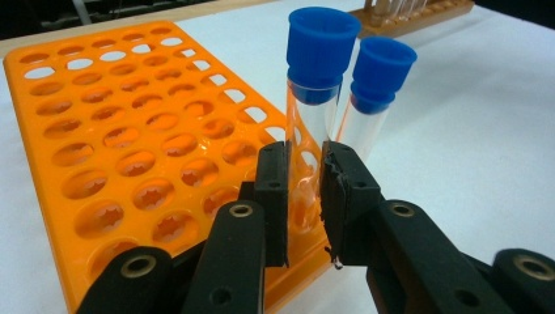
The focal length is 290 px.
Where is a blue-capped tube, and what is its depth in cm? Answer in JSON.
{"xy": [386, 59], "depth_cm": 7.8}
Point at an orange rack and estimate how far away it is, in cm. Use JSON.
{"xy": [147, 126], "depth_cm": 15.5}
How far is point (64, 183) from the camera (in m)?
0.126
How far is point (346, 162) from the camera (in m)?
0.085
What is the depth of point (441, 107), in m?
0.268
